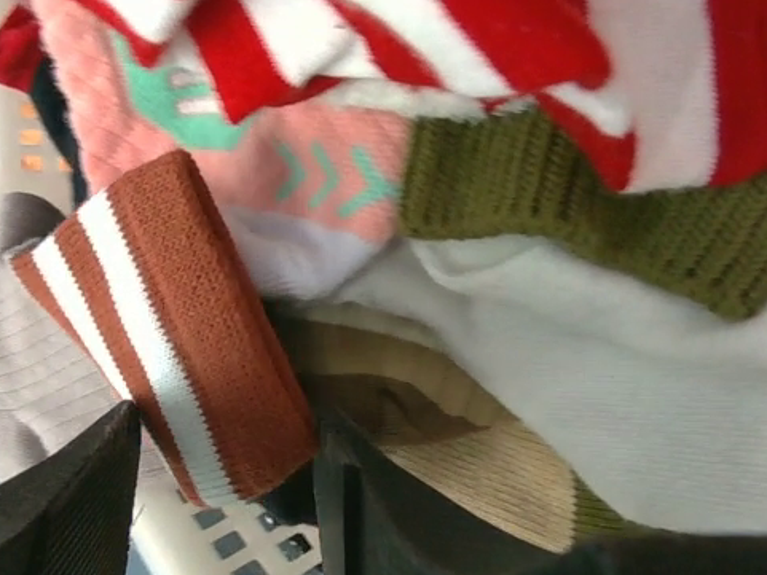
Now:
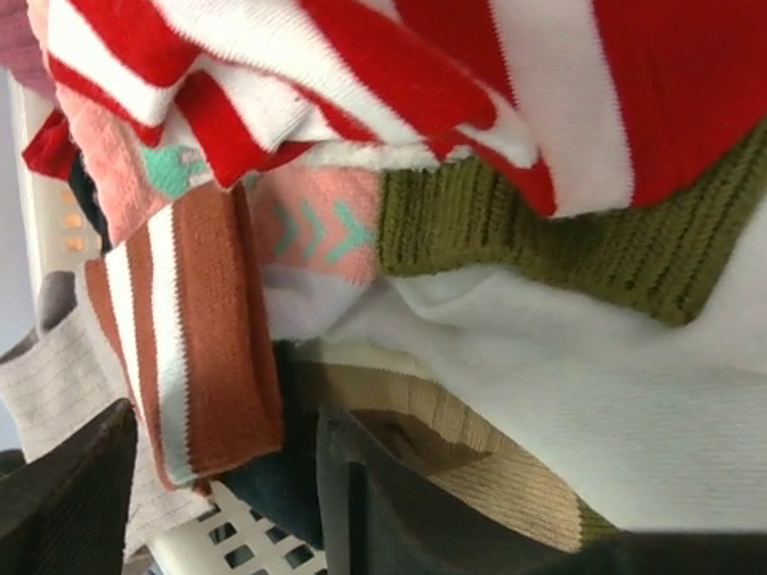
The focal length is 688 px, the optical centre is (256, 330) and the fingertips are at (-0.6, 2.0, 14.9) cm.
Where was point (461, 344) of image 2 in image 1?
[483, 318]
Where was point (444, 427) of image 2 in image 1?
[443, 398]
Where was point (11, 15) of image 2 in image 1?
out of view
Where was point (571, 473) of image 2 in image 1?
[577, 457]
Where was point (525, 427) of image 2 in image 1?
[536, 407]
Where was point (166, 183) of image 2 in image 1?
[151, 108]
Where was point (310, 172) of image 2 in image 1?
[327, 111]
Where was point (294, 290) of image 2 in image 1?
[296, 243]
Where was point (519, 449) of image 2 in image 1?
[521, 426]
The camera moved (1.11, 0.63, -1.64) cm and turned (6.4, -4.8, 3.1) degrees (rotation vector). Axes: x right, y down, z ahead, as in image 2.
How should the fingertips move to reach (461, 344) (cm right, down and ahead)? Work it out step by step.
In image 1: (483, 318)
Lens distortion: small
Without the rotation = (483, 318) rotated by (-6.4, 4.8, -3.1) degrees = (551, 382)
Shift in x = 551 - 461 = 90 px
Pixels from centre = 551 - 256 = 295 px
Depth = (focal length * move right - pixels from centre * move ahead) / shift = (688 * 1.11 - 295 * (-1.64)) / 90 = (763.68 - (-483.8)) / 90 = 1247.48 / 90 = 13.9 cm
Right of the camera = (x - centre x) * depth / focal length = (461 - 256) * 13.9 / 688 = 4.1 cm
Down from the camera = (y - centre y) * depth / focal length = (344 - 330) * 13.9 / 688 = 0.3 cm
Offset = (right, down, depth) - fingertips = (4.1, 0.3, 13.9) - (-0.6, 2.0, 14.9) = (4.7, -1.7, -1.0) cm
Between the fingers? no
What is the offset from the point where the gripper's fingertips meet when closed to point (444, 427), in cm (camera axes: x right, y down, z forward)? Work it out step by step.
In image 1: (443, 398)
Lens distortion: small
Without the rotation = (443, 398) rotated by (-6.4, 4.8, -3.1) degrees = (516, 467)
Shift in x = 516 - 444 = 72 px
Pixels from centre = 516 - 256 = 260 px
Depth = (focal length * move right - pixels from centre * move ahead) / shift = (688 * 1.11 - 260 * (-1.64)) / 72 = (763.68 - (-426.4)) / 72 = 1190.08 / 72 = 16.5 cm
Right of the camera = (x - centre x) * depth / focal length = (444 - 256) * 16.5 / 688 = 4.5 cm
Down from the camera = (y - centre y) * depth / focal length = (427 - 330) * 16.5 / 688 = 2.3 cm
Offset = (right, down, depth) - fingertips = (4.5, 2.3, 16.5) - (-0.6, 2.0, 14.9) = (5.1, 0.3, 1.6) cm
Between the fingers? no
